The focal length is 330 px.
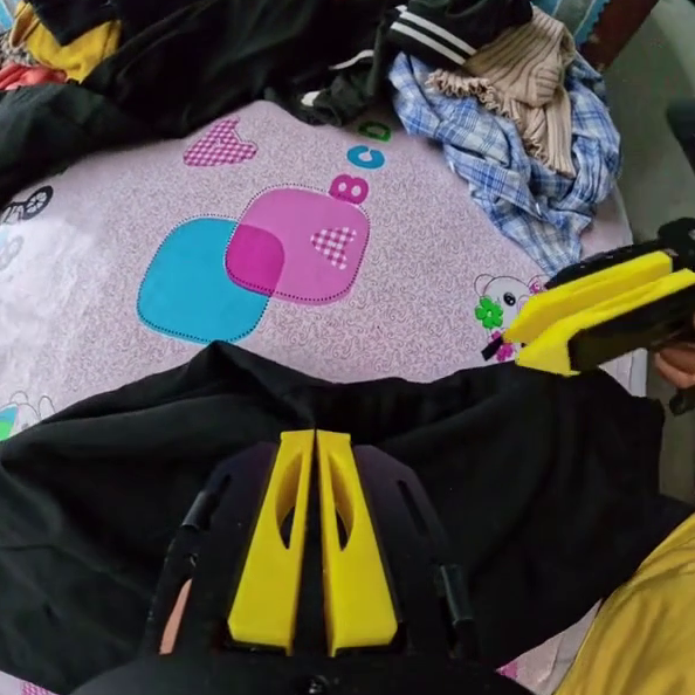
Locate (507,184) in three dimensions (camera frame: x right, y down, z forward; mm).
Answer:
(201, -214, 381)

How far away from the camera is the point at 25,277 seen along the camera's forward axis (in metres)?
0.306

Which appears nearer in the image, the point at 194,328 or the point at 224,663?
the point at 224,663

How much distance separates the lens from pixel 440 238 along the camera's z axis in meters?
0.395

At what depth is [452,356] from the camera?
0.348 m

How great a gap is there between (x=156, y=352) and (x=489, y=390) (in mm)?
325

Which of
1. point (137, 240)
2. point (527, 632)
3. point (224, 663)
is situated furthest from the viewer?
point (137, 240)

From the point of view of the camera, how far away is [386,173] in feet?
1.364

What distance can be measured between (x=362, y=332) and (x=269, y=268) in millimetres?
118

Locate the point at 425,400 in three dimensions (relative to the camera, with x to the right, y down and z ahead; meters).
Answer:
(0.068, 0.044, 0.282)

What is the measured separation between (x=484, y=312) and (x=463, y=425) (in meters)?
0.159

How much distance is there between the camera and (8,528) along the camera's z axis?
0.190m

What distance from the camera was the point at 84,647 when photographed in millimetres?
164

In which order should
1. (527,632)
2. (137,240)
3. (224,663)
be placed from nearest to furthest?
1. (224,663)
2. (527,632)
3. (137,240)

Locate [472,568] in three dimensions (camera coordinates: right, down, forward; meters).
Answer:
(0.121, 0.187, 0.241)

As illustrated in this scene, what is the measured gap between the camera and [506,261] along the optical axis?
403 mm

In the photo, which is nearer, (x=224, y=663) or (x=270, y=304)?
(x=224, y=663)

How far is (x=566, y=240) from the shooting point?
1.410 feet

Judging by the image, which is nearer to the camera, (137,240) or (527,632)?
(527,632)

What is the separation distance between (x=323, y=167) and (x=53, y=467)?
17.88 inches

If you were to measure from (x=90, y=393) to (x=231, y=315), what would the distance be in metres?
0.172

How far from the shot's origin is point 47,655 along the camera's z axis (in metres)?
0.144

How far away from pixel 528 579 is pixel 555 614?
71mm
